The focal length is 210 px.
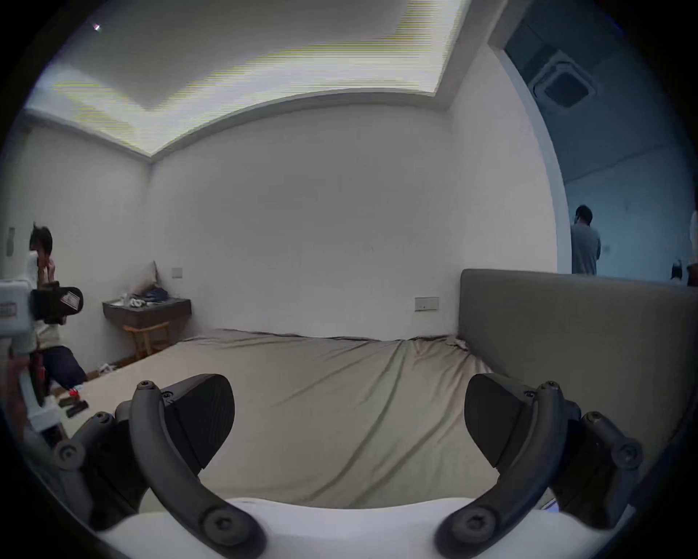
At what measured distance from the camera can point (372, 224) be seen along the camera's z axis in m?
1.39

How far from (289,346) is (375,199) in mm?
1154

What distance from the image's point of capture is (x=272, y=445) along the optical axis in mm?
465

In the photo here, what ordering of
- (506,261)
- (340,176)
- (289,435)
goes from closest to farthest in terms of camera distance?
1. (289,435)
2. (506,261)
3. (340,176)

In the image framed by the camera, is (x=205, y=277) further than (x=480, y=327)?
Yes

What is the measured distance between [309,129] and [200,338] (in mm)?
1841

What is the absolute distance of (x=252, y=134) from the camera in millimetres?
1406

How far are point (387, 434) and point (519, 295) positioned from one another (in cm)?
74.5

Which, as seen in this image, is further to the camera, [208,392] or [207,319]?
[207,319]

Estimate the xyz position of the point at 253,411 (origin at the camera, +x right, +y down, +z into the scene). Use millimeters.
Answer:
(-353, 488, 618)

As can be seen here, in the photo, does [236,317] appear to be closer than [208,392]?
No

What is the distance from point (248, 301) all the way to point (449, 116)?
225.5cm

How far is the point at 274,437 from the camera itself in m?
0.50

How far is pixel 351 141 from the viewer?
1.35m

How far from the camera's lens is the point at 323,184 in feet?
4.57

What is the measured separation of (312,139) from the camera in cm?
137.1

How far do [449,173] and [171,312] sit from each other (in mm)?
2493

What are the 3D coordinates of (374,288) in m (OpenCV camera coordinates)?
(0.180, 0.056, 1.416)

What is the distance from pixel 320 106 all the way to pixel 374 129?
1.735ft

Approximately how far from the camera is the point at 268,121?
1.39m

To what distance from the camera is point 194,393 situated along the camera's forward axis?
0.06 m

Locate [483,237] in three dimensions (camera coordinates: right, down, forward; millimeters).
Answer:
(827, -259, 1086)

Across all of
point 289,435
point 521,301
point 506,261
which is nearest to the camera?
point 289,435
